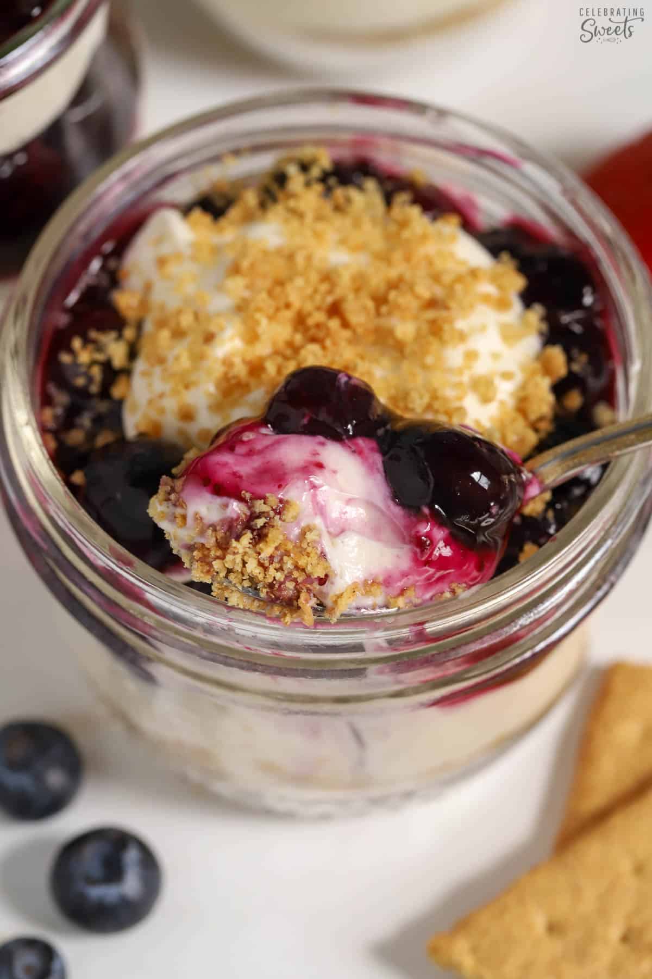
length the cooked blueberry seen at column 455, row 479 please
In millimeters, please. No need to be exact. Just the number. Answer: 16
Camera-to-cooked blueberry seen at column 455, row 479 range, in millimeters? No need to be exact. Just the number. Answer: 206
